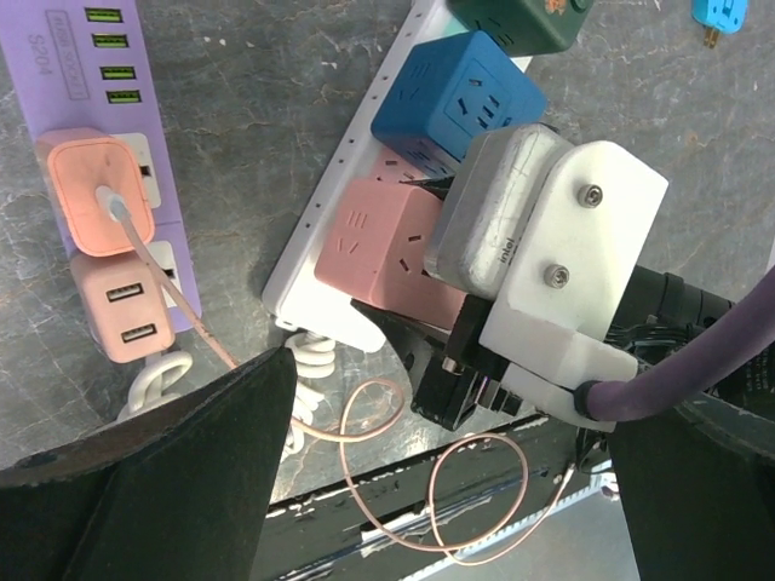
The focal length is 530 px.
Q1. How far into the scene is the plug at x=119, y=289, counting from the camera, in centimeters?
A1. approximately 20.1 centimeters

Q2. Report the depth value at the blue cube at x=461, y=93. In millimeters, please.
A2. approximately 252 millimeters

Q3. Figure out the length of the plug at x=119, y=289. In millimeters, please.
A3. approximately 42 millimeters

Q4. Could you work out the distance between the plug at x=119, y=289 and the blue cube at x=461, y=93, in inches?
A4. approximately 6.8 inches

